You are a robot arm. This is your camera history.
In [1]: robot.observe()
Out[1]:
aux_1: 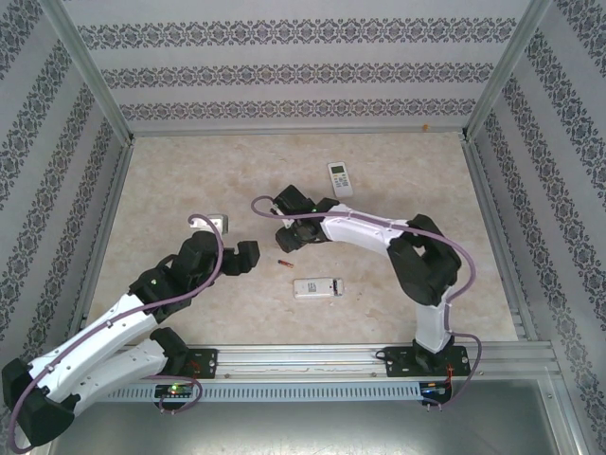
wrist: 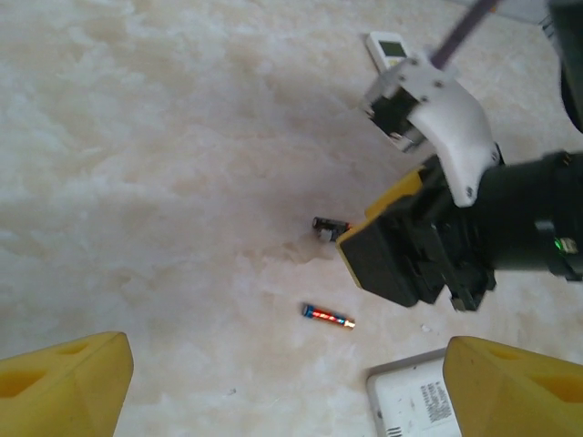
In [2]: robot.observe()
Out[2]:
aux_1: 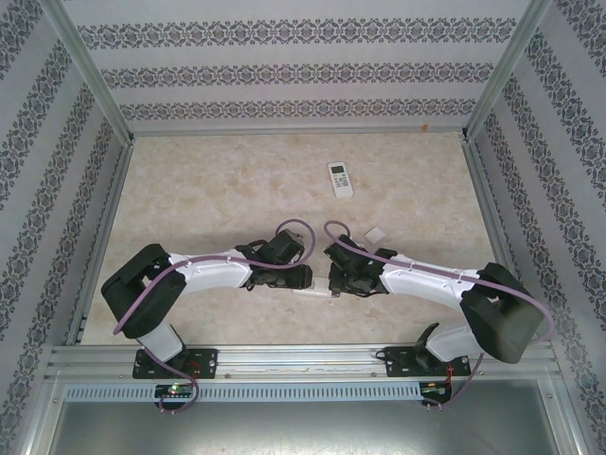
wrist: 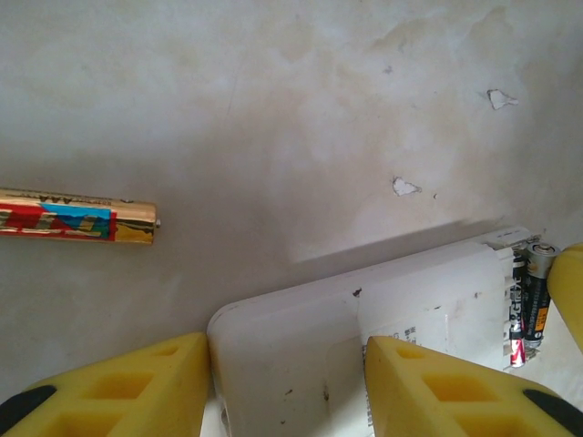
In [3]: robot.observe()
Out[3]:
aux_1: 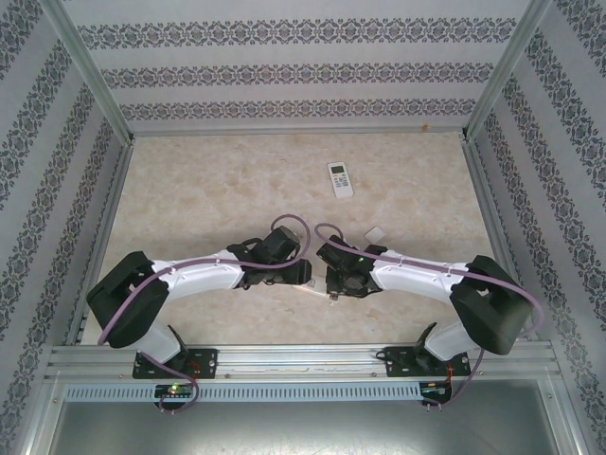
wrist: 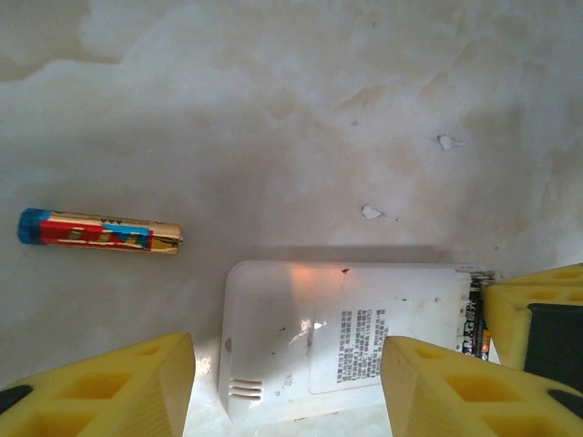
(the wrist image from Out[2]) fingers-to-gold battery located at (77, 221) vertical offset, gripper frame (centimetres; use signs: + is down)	-4.0
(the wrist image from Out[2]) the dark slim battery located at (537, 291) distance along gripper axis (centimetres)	3.1
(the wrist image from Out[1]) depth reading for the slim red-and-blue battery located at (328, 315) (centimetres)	28.1
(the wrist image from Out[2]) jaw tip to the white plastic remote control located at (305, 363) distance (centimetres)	0.6
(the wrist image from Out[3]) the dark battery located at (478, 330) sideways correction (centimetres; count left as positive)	-8.1
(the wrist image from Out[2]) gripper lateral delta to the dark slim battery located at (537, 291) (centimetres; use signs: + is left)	-8.7
